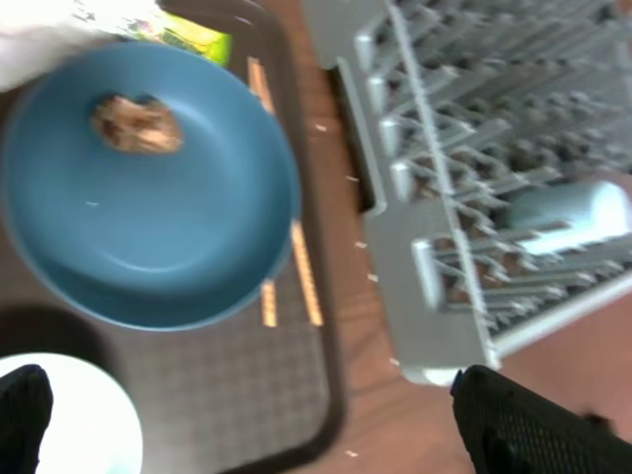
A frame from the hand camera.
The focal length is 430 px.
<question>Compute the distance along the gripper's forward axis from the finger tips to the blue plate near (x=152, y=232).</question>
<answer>0.223 m from the fingertips.</answer>
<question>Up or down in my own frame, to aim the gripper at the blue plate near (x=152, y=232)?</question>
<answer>It's down.</answer>
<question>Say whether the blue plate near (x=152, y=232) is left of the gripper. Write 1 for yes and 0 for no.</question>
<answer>1</answer>
